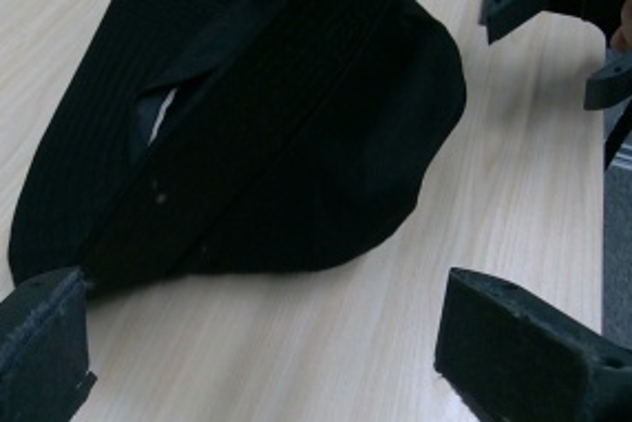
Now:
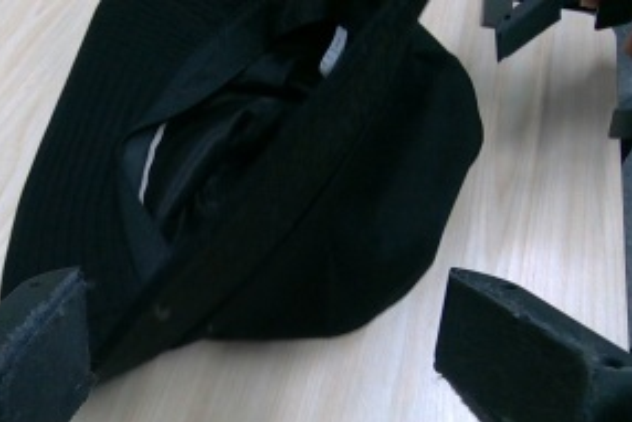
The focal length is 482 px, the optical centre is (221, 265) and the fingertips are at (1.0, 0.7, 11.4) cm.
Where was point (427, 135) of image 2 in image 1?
[414, 92]
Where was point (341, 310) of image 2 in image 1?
[326, 240]
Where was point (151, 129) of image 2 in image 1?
[163, 90]
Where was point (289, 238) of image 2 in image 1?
[278, 161]
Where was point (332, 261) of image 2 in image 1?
[319, 193]
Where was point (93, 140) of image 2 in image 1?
[109, 100]
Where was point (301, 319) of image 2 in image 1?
[288, 245]
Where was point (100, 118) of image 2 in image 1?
[117, 82]
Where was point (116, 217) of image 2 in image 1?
[125, 163]
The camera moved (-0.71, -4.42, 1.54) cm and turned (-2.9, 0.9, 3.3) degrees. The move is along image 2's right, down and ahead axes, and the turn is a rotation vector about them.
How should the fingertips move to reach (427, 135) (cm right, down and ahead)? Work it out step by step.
In image 1: (414, 92)
Lens distortion: small
Corrected for the turn = (414, 92) rotated by (2.9, -0.9, -3.3) degrees = (398, 54)
Shift in y = 54 - 135 = -81 px
Pixels from centre = 54 - 265 = -211 px
Depth = (focal length * move down - pixels from centre * move ahead) / shift = (482 * (-4.42) - (-211) * 1.54) / (-81) = (-2130.44 - (-324.94)) / (-81) = -1805.5 / (-81) = 22.3 cm
Right of the camera = (x - centre x) * depth / focal length = (427 - 221) * 22.3 / 482 = 9.5 cm
Down from the camera = (y - centre y) * depth / focal length = (135 - 265) * 22.3 / 482 = -6.0 cm
From the fingertips = (right, down, depth) - fingertips = (9.5, -6.0, 22.3) - (1.0, 0.7, 11.4) = (8.5, -6.7, 10.9) cm
Is that point where the fingertips would close? no
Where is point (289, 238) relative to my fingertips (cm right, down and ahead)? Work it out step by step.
In image 1: (278, 161)
Lens distortion: small
Corrected for the turn = (278, 161) rotated by (2.9, -0.9, -3.3) degrees = (264, 132)
Shift in y = 132 - 238 = -106 px
Pixels from centre = 132 - 265 = -133 px
Depth = (focal length * move down - pixels from centre * move ahead) / shift = (482 * (-4.42) - (-133) * 1.54) / (-106) = (-2130.44 - (-204.82)) / (-106) = -1925.62 / (-106) = 18.2 cm
Right of the camera = (x - centre x) * depth / focal length = (289 - 221) * 18.2 / 482 = 2.6 cm
Down from the camera = (y - centre y) * depth / focal length = (238 - 265) * 18.2 / 482 = -1.0 cm
From the fingertips = (right, down, depth) - fingertips = (2.6, -1.0, 18.2) - (1.0, 0.7, 11.4) = (1.6, -1.7, 6.8) cm
Is that point where the fingertips would close? no
